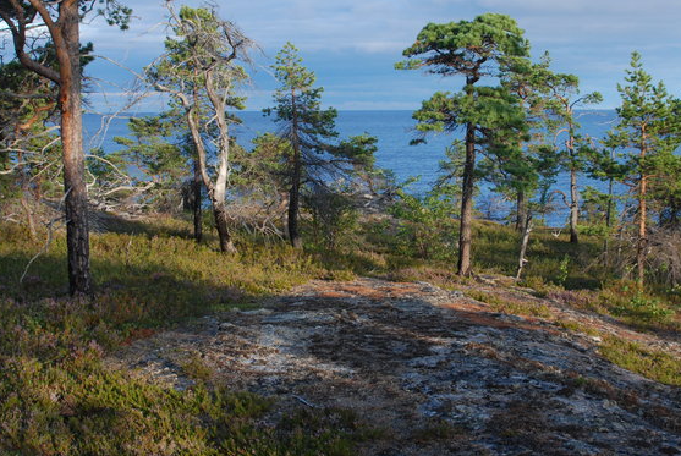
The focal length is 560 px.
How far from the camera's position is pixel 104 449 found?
7105 millimetres

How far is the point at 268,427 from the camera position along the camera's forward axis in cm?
754

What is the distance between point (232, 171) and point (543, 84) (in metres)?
20.9

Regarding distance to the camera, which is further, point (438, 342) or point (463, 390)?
point (438, 342)

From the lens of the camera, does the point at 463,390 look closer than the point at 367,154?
Yes

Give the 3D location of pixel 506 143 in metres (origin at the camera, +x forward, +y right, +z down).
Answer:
(21.76, 6.66, -3.38)

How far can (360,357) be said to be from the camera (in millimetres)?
10787

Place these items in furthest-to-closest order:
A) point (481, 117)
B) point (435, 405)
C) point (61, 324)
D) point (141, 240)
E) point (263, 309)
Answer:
point (141, 240) → point (481, 117) → point (263, 309) → point (61, 324) → point (435, 405)

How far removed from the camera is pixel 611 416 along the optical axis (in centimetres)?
834

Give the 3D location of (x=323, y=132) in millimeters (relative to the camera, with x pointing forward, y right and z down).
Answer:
(25624, -772, -4433)

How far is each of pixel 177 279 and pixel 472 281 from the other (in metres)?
11.8

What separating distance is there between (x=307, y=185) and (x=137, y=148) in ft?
30.5

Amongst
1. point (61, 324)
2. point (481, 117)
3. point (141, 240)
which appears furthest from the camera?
point (141, 240)

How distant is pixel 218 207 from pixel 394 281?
7836 millimetres

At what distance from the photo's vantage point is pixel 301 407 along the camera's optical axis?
8.30 m

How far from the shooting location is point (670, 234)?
25718 mm

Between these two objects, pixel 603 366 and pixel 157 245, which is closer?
pixel 603 366

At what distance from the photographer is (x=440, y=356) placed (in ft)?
35.9

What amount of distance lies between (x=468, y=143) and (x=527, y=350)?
1150 centimetres

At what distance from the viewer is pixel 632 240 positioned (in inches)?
1008

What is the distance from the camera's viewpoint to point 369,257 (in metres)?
26.9

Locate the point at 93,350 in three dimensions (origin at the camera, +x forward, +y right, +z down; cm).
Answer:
(1037, -437, 215)

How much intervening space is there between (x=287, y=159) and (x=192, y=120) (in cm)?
534
